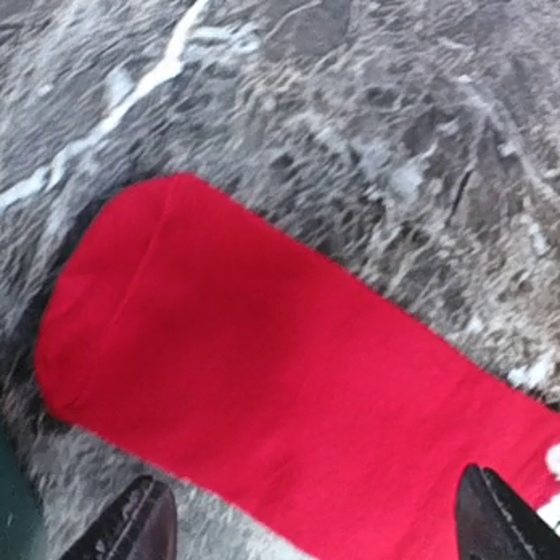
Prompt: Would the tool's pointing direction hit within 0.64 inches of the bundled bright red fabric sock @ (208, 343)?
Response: Nope.

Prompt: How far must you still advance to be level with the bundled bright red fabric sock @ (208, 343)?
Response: 6.4 centimetres more.

